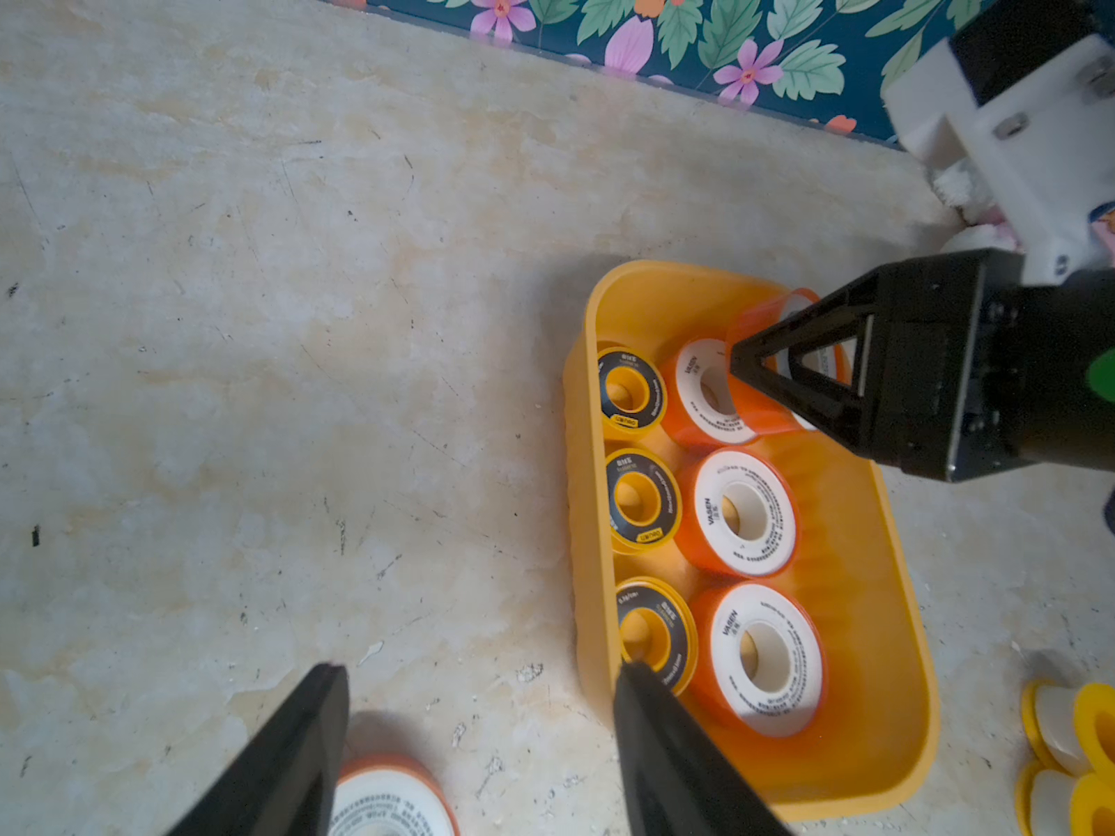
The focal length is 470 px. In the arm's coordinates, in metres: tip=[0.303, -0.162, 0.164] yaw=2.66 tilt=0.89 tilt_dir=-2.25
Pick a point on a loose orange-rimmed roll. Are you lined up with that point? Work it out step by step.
Loose orange-rimmed roll: pixel (392, 802)
Spot straight below the gripper: (420, 653)
Offset right in the image ≈ -0.011 m
Offset up in the image ≈ -0.053 m
Image right, in the arm's axes = (cos(yaw), sin(yaw)) = (cos(2.66), sin(2.66)) = (-0.886, 0.463)
Image up, in the arm's axes = (-sin(yaw), cos(yaw)) = (-0.463, -0.886)
Move = offset right × image right + offset up × image up = -0.011 × (-0.886, 0.463) + (-0.053) × (-0.463, -0.886) = (0.034, 0.042) m
New position = tip + move = (0.303, -0.162) + (0.034, 0.042) = (0.337, -0.120) m
Distance to move = √(0.034² + 0.042²) = 0.054 m
Lined up (within 0.02 m)? 0.054 ≥ 0.02, so no
